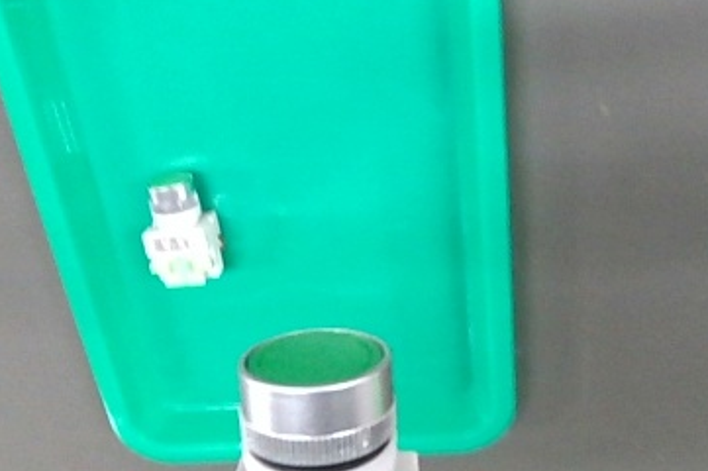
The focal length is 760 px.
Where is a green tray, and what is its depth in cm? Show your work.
Location: (297, 52)
Endpoints: (41, 215), (505, 159)
Span in the image = sqrt((505 - 41)^2 + (215 - 159)^2) = 467 px
True span: about 26.3 cm
Distance from the camera = focal length * true span / span in the image = 760 * 26.3 / 467 = 42.8 cm
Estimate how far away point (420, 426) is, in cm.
49.6
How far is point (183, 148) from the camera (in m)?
0.44
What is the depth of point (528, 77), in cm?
40.8
